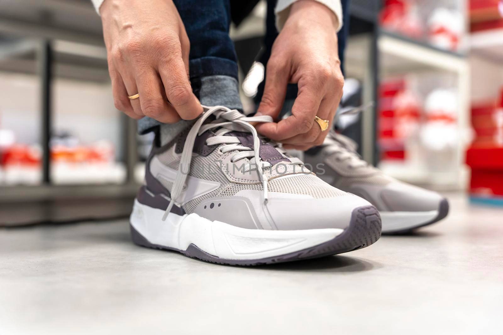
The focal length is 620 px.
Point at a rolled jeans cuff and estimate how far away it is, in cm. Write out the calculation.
Position in the image: (206, 97)
Edge pixels: (140, 134), (237, 82)
Apparent span = √((237 − 140)² + (134 − 82)²) = 110 px
True span ≈ 11.5 cm
Distance = focal length × true span / apparent span = 620 × 11.5 / 110 = 64.8 cm
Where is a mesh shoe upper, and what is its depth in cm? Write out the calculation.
Position in the image: (250, 189)
Edge pixels: (148, 164), (367, 205)
Apparent span = √((367 − 148)² + (205 − 164)²) = 223 px
True span ≈ 21.1 cm
Distance = focal length × true span / apparent span = 620 × 21.1 / 223 = 58.7 cm
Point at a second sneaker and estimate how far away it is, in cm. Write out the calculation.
Position in the image: (376, 186)
Edge pixels: (314, 148), (436, 221)
Apparent span = √((436 − 314)² + (221 − 148)²) = 142 px
True span ≈ 17.3 cm
Distance = focal length × true span / apparent span = 620 × 17.3 / 142 = 75.5 cm
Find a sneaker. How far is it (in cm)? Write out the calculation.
Position in the image: (243, 199)
Edge pixels: (146, 179), (379, 229)
Apparent span = √((379 − 146)² + (229 − 179)²) = 238 px
True span ≈ 22.9 cm
Distance = focal length × true span / apparent span = 620 × 22.9 / 238 = 59.7 cm
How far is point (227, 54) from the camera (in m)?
0.657
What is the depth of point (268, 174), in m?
0.590
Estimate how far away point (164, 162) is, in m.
0.664
